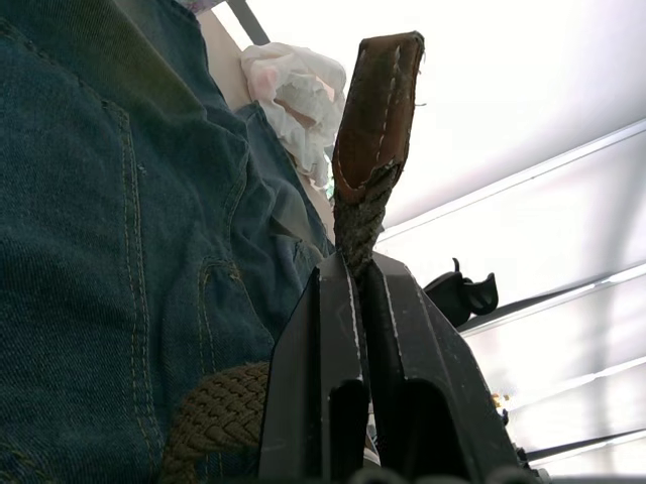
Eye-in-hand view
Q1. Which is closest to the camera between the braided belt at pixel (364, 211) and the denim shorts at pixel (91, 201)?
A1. The braided belt.

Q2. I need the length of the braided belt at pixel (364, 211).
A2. I'd say 51mm.

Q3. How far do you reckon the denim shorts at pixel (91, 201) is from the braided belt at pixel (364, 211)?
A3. It's about 141mm.

